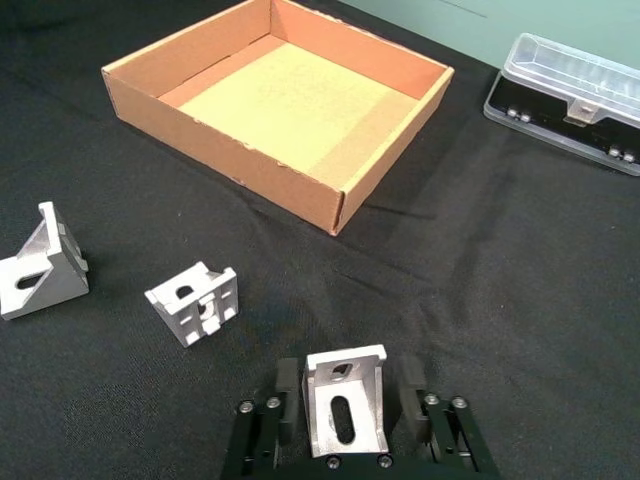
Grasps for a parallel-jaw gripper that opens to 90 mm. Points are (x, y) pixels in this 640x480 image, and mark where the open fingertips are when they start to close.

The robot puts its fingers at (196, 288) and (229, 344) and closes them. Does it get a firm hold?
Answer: Yes

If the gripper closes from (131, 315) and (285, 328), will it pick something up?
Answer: No

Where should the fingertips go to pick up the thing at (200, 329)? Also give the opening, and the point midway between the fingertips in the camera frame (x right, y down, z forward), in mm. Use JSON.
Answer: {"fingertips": [[157, 362], [252, 282]], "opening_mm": 62, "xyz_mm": [-57, 40, 202]}

